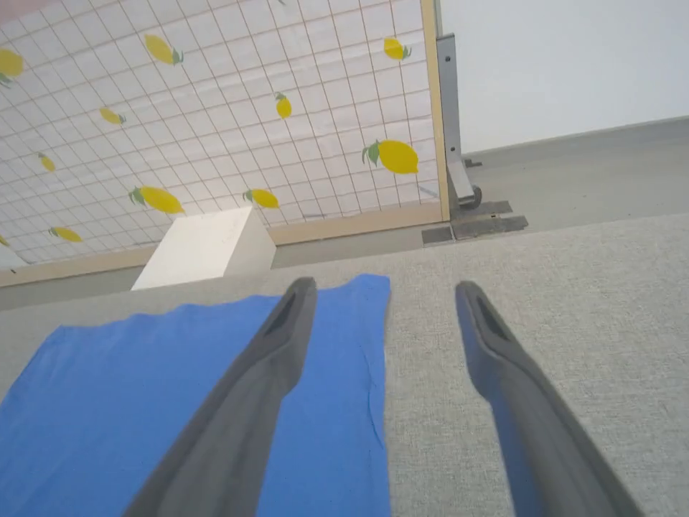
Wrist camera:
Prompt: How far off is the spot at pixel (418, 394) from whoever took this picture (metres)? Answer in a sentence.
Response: The spot at pixel (418, 394) sits about 0.217 meters away.

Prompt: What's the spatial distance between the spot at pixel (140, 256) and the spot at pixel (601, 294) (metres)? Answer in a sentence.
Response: The distance is about 1.029 meters.

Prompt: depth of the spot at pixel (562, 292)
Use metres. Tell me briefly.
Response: Approximately 0.241 meters.

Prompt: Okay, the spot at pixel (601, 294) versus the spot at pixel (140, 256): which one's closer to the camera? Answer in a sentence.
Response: The spot at pixel (601, 294) is closer to the camera.

